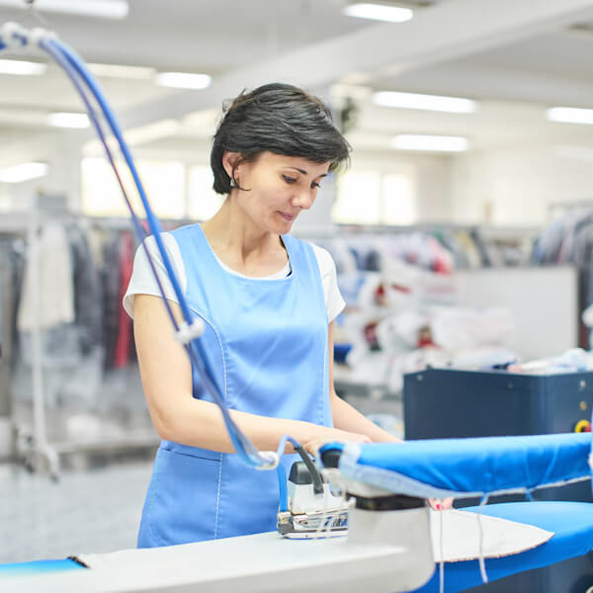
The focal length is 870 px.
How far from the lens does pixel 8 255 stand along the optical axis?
5.40m

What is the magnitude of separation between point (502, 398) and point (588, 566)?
411 millimetres

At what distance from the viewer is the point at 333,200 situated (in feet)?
19.4

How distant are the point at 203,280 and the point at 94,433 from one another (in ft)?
16.8

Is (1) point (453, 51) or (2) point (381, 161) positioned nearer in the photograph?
(1) point (453, 51)

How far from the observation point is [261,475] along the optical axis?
55.4 inches

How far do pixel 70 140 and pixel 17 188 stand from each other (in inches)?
86.0

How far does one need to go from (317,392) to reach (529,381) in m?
0.54

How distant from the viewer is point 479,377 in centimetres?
192

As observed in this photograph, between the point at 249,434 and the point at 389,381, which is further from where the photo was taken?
the point at 389,381

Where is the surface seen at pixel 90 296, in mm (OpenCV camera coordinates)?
(-1244, -3, 5281)

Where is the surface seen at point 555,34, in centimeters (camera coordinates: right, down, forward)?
(227, -229, 764)

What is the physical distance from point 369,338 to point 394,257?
1227 mm

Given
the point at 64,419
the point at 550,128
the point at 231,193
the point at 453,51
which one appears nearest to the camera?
the point at 231,193

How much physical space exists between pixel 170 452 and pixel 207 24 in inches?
254

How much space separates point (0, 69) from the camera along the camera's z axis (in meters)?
8.30

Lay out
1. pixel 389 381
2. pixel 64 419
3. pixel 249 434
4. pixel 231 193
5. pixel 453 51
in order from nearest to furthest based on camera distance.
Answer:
pixel 249 434
pixel 231 193
pixel 389 381
pixel 453 51
pixel 64 419

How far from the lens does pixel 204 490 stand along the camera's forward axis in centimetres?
139

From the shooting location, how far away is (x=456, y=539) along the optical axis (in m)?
1.25

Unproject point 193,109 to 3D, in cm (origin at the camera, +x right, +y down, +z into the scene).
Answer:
(-88, -159, 741)

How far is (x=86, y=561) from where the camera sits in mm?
1043

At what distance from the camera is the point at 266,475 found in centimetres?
141

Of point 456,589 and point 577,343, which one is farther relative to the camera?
point 577,343
